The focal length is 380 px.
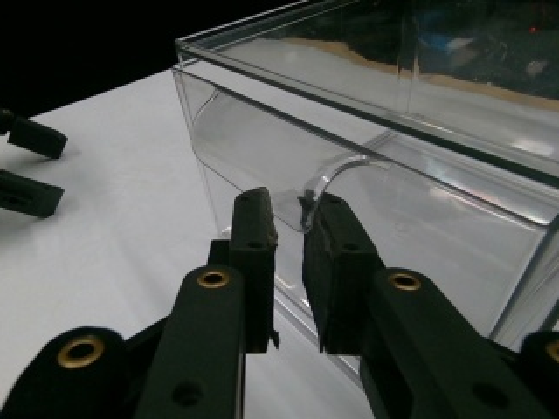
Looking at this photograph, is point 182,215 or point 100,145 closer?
point 182,215

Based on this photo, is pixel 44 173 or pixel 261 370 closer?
pixel 261 370

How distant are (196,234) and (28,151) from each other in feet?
0.724

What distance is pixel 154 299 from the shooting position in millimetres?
197

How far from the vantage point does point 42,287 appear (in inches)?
8.19

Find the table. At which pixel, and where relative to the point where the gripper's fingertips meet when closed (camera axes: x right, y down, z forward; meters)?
[48,171], offset (-0.197, -0.038, 0.195)

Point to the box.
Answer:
(446, 112)

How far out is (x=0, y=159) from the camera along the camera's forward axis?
0.329 metres

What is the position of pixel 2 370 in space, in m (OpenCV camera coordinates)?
(-0.130, 0.076, 0.169)

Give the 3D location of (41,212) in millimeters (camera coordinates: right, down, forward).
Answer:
(-162, 2, 247)

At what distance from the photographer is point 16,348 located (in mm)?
179

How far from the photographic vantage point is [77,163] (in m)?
0.314

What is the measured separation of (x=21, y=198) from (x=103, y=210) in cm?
5.1

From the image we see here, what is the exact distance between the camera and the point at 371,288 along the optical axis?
0.075 meters

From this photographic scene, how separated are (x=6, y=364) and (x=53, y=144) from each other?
201mm

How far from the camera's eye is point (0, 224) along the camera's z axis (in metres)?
0.255

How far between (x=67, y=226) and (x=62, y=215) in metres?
0.015

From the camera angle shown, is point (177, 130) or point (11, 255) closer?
point (11, 255)

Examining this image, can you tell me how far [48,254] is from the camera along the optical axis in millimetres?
229

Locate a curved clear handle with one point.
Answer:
(334, 173)
